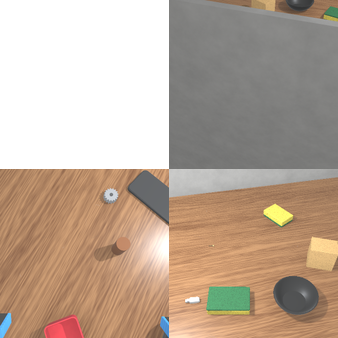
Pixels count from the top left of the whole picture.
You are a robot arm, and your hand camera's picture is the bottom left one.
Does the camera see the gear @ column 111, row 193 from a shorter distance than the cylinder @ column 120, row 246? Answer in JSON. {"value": false}
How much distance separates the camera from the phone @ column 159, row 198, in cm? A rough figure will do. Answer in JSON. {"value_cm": 44}
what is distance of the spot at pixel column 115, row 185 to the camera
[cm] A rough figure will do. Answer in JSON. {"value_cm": 45}
